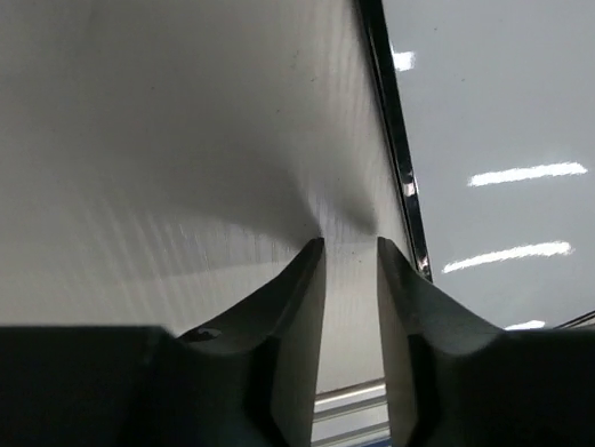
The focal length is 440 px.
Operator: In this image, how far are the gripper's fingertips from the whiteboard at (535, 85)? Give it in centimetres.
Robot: 8.1 cm
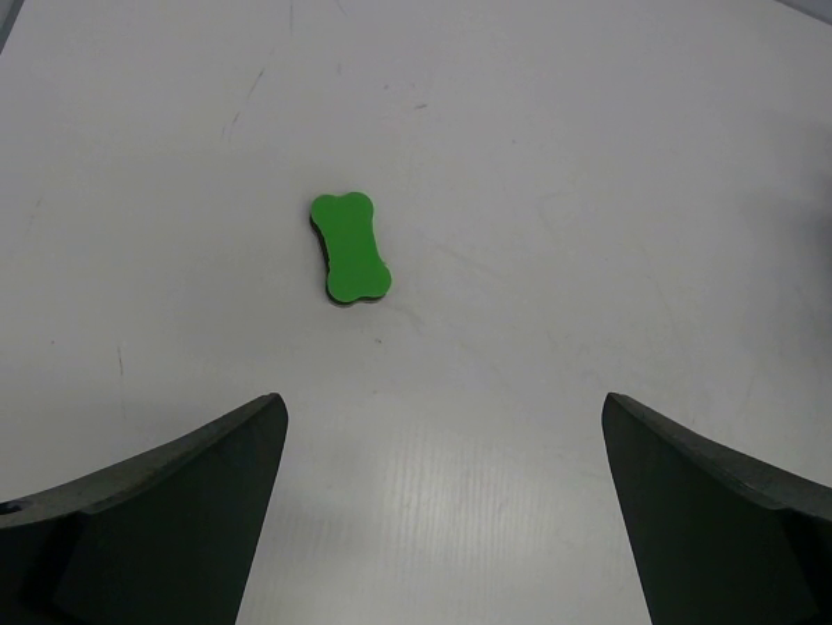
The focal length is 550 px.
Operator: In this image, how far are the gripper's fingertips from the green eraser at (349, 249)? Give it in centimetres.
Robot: 22.8 cm
